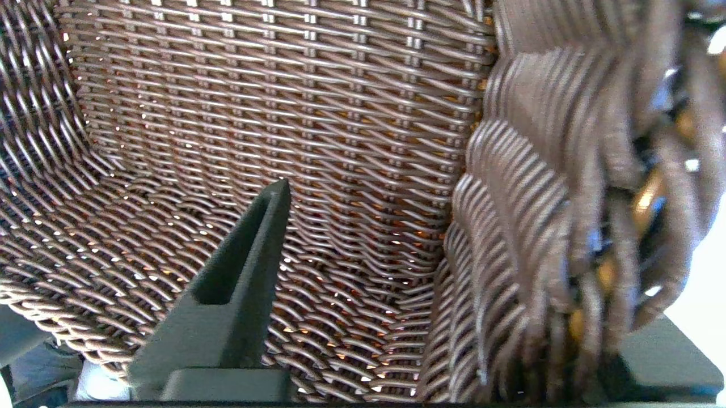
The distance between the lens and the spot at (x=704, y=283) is 21.8 centimeters.
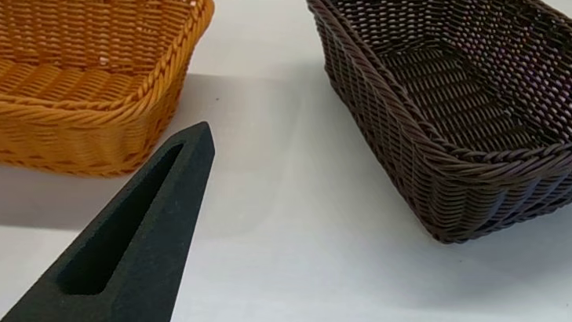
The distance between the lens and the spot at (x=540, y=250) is 30.8 centimeters.
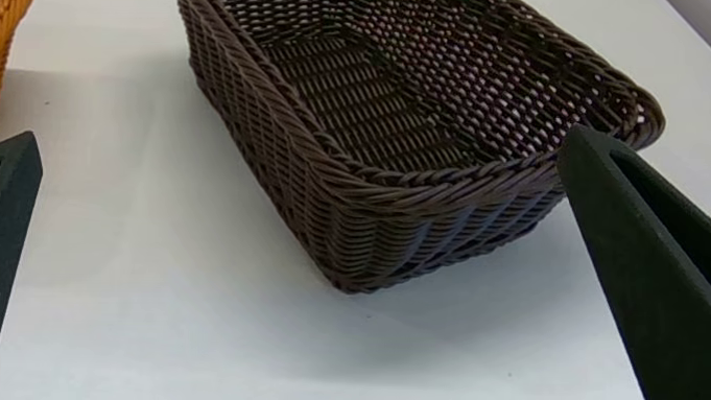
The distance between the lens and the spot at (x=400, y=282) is 34.8 centimeters.
